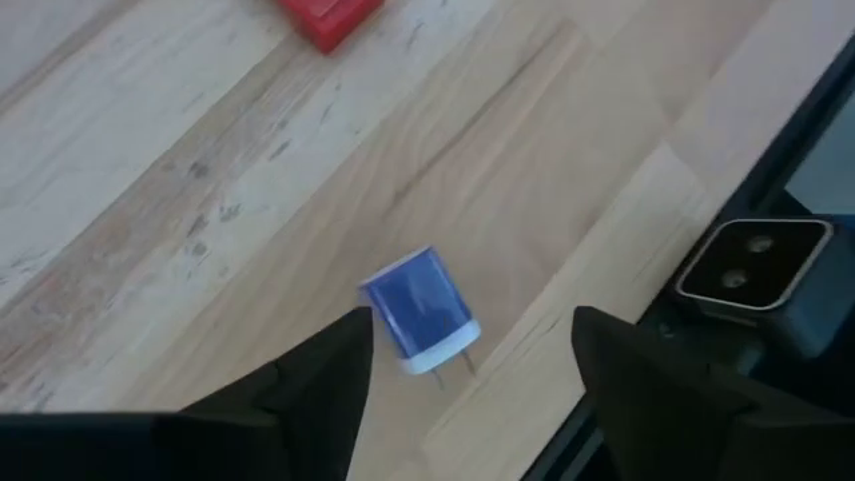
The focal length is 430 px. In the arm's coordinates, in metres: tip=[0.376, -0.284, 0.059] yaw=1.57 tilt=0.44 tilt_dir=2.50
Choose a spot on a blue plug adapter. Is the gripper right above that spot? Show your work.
Blue plug adapter: at (420, 310)
Going straight down, the gripper lands at: (438, 306)
Gap right in the image ≈ -0.006 m
Gap up in the image ≈ -0.001 m
Image right, in the arm's axes = (cos(yaw), sin(yaw)) = (cos(1.57), sin(1.57)) = (0.001, 1.000)
Image up, in the arm's axes = (-sin(yaw), cos(yaw)) = (-1.000, 0.001)
Move = gap right * image right + gap up * image up = -0.006 * (0.001, 1.000) + (-0.001) * (-1.000, 0.001) = (0.001, -0.006) m
New position = tip + move = (0.376, -0.284) + (0.001, -0.006) = (0.377, -0.290) m
Distance to move = sqrt(0.001^2 + (-0.006)^2) = 0.006 m
Lined up (within 0.02 m)? 0.006 < 0.02, so yes
